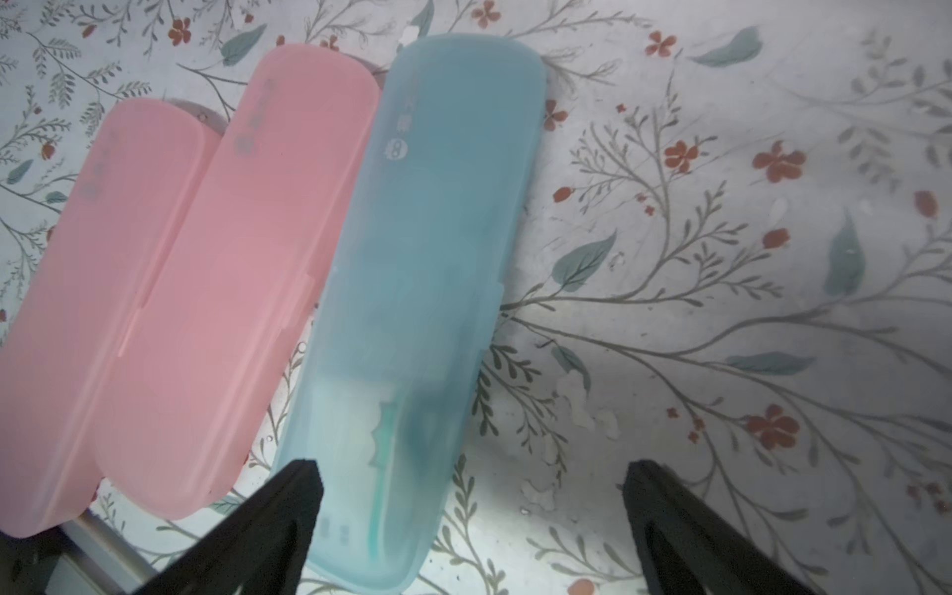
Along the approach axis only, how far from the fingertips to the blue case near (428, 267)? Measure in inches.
Approx. 2.7 inches
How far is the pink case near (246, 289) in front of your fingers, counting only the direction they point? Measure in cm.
Approx. 7.8 centimetres
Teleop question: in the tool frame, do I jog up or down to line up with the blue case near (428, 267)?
Up
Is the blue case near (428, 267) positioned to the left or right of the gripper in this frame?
Left
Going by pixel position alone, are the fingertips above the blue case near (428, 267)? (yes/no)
No
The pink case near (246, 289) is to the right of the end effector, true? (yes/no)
No
